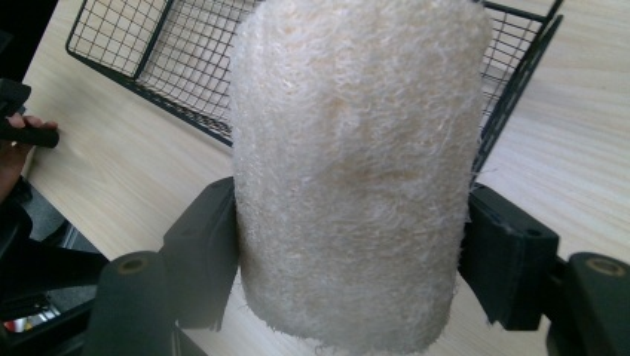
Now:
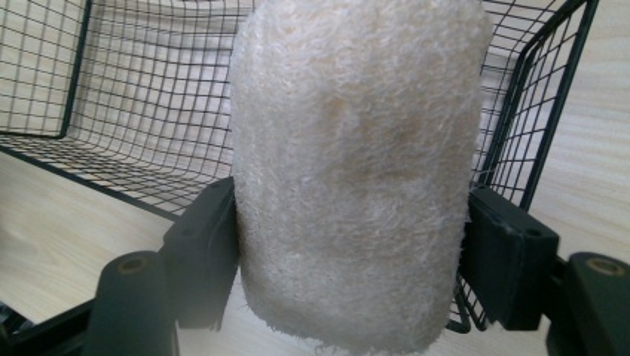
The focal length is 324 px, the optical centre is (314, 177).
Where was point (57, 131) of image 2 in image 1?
[132, 73]
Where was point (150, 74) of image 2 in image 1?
[217, 41]
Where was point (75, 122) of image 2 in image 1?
[147, 69]
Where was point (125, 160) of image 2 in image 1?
[181, 106]
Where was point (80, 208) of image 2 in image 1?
[135, 139]
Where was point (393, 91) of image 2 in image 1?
moved
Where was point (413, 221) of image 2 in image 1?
moved
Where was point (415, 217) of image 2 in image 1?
moved
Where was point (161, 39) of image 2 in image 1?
[232, 14]
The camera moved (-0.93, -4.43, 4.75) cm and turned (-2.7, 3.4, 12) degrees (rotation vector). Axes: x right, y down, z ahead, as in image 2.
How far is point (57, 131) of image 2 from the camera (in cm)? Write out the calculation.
Same point in image 1: (132, 73)
Lens distortion: small
With the camera's turn undone = (132, 73) rotated by (2.7, -3.4, -12) degrees = (83, 96)
Shift in y = 96 - 131 = -35 px
Pixels from centre = 96 - 177 = -81 px
Depth = (focal length * move down - pixels from centre * move ahead) / shift = (324 * (-4.43) - (-81) * 4.75) / (-35) = (-1435.32 - (-384.75)) / (-35) = -1050.57 / (-35) = 30.0 cm
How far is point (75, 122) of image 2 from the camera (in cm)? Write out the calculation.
Same point in image 1: (147, 69)
Lens distortion: small
With the camera's turn undone = (147, 69) rotated by (2.7, -3.4, -12) degrees = (98, 89)
Shift in y = 89 - 122 = -33 px
Pixels from centre = 89 - 177 = -88 px
Depth = (focal length * move down - pixels from centre * move ahead) / shift = (324 * (-4.43) - (-88) * 4.75) / (-33) = (-1435.32 - (-418)) / (-33) = -1017.32 / (-33) = 30.8 cm
